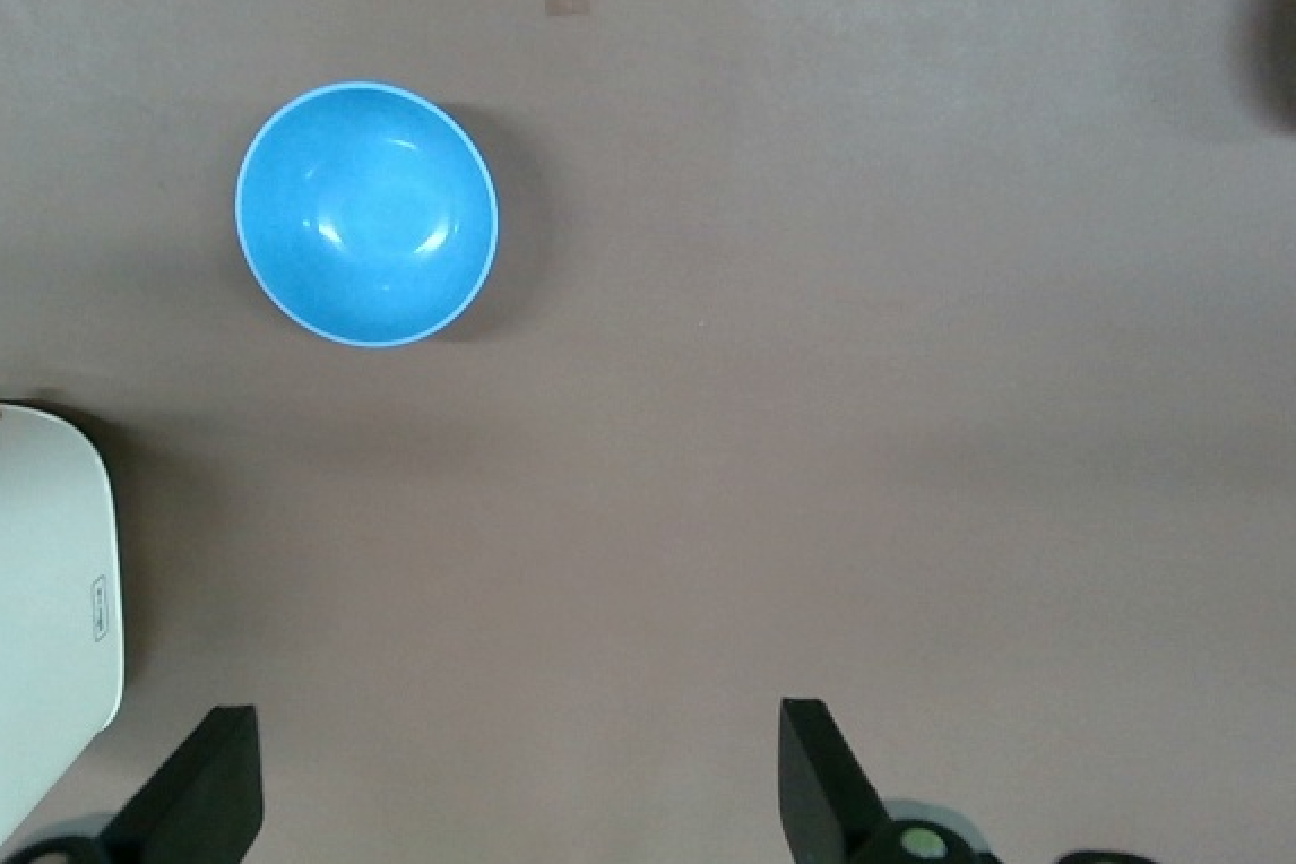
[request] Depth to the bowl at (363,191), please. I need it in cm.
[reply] 49.0
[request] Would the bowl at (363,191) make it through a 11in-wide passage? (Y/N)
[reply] Y
